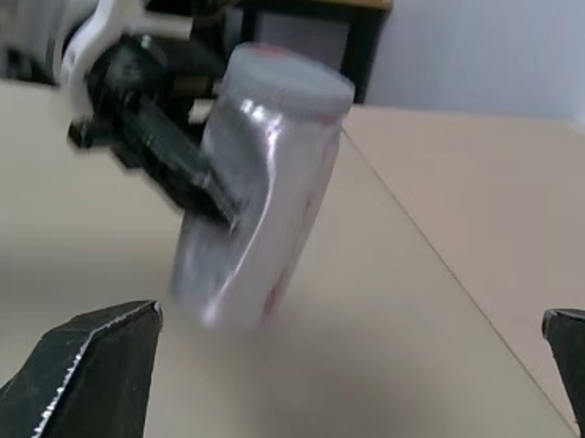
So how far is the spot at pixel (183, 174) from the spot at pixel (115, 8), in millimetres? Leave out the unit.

80

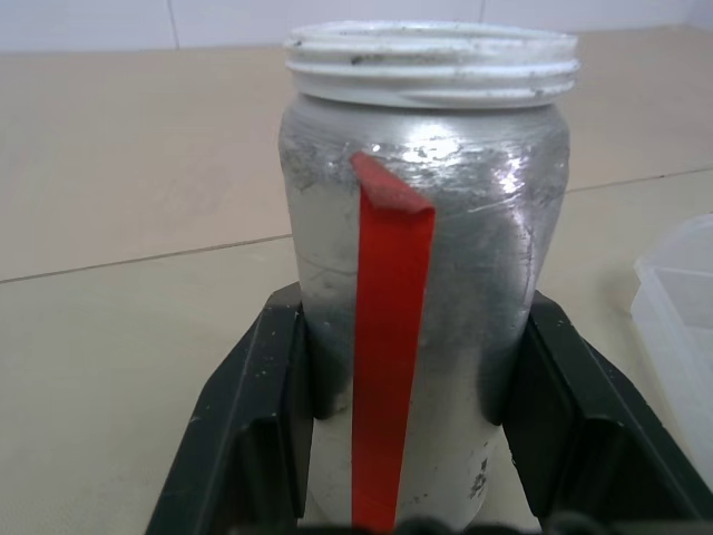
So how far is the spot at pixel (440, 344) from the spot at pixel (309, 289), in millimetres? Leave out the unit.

22

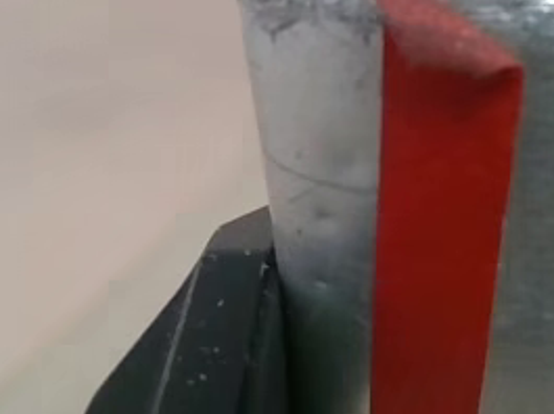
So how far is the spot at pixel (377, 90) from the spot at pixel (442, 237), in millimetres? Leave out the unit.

12

